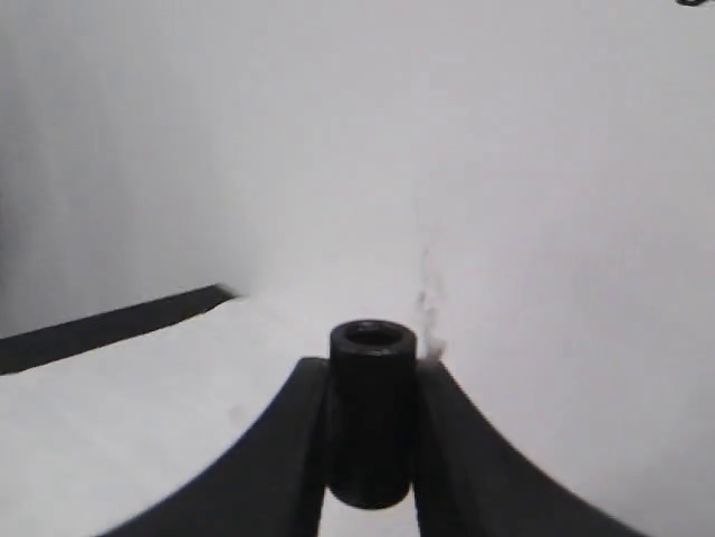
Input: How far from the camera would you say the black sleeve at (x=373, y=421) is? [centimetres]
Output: 10.3
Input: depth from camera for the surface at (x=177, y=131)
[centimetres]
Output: 82.4
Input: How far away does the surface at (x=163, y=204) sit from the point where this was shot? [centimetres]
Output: 87.3
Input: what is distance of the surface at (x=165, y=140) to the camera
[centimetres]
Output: 84.0
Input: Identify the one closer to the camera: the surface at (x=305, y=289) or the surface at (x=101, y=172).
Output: surface at (x=305, y=289)
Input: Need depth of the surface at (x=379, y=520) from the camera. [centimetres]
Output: 59.0
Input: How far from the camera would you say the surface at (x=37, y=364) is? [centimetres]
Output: 64.9
